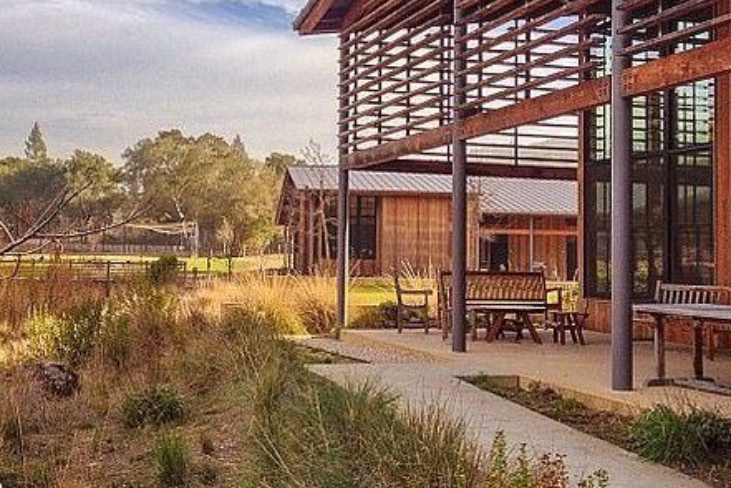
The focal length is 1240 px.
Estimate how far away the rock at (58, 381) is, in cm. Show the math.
Endpoints: (38, 378), (80, 378)
Real span: about 33.0 cm
Apparent span = 80 - 38 = 42 px
Distance = focal length * real span / apparent span = 1240 * 33.0 / 42 = 974.3 cm
